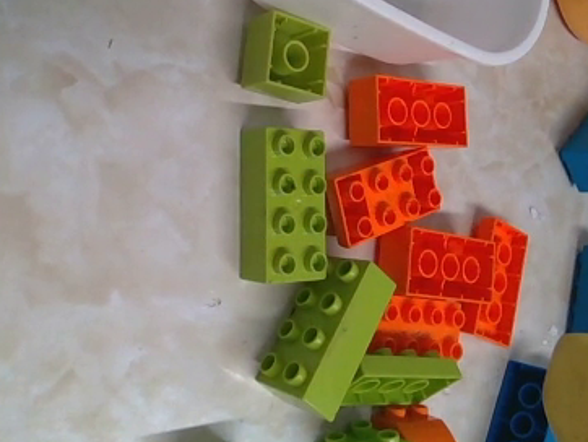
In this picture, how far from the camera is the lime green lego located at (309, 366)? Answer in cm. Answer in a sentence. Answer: Measured from the camera, the lime green lego located at (309, 366) is 25.1 cm away.
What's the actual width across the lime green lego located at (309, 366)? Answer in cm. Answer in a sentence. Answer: The breadth of the lime green lego located at (309, 366) is about 3.5 cm.
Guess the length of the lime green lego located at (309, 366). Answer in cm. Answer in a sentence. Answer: Based on the photo, the length of the lime green lego located at (309, 366) is estimated at 6.3 cm.
